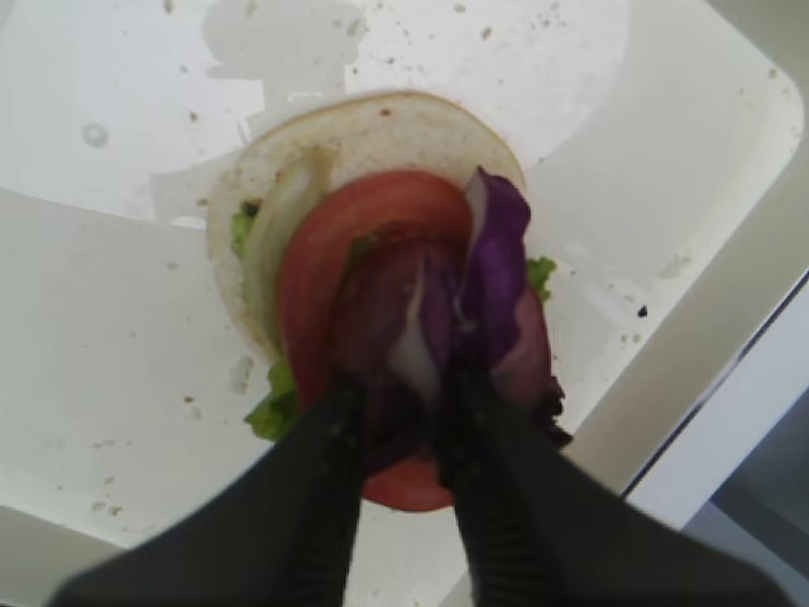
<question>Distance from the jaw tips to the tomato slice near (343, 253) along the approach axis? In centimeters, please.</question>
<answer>about 3.5 cm</answer>
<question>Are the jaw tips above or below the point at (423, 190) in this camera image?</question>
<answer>below</answer>
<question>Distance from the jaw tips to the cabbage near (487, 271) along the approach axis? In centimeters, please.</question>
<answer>about 1.3 cm</answer>
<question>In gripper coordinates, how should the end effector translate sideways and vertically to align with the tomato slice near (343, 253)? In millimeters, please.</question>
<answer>16 mm left / 21 mm up</answer>
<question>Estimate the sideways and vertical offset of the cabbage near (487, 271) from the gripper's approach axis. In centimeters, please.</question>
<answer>1.5 cm right / 2.5 cm up</answer>
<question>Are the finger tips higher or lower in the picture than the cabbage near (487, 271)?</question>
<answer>lower</answer>
